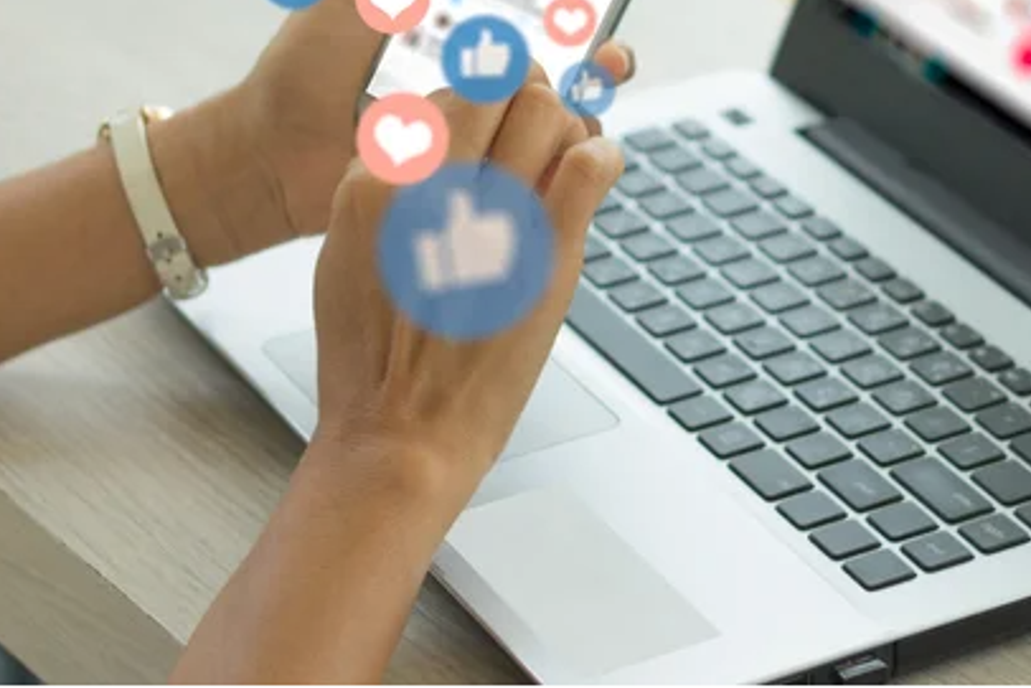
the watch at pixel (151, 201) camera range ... 981 millimetres
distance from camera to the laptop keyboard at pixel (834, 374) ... 955 millimetres
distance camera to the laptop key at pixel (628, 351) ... 963 millimetres
